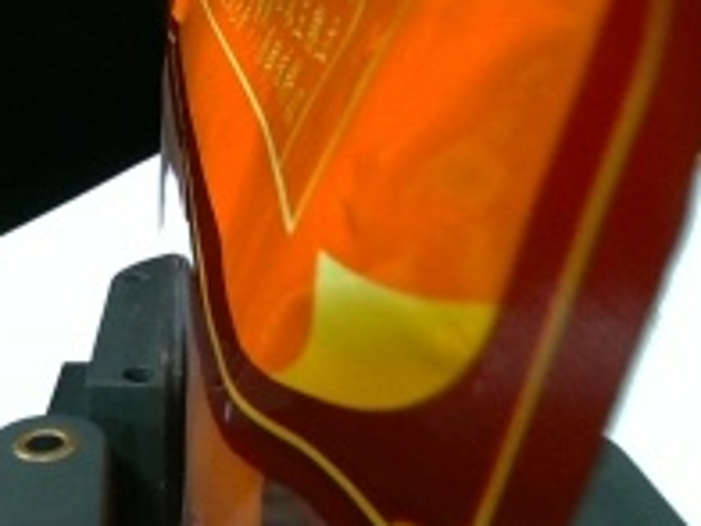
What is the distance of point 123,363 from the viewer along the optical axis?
83 millimetres

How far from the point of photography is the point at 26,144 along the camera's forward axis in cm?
114.9

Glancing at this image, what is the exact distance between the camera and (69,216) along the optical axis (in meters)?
0.48

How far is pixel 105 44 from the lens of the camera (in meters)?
1.24

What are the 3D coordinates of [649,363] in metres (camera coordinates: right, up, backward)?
(0.107, -0.038, -0.313)

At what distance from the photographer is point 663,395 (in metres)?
0.30

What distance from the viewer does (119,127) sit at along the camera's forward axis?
4.253 feet

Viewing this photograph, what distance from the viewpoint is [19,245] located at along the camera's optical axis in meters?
0.45

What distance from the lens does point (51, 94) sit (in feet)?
3.84

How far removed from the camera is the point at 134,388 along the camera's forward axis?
7.9cm
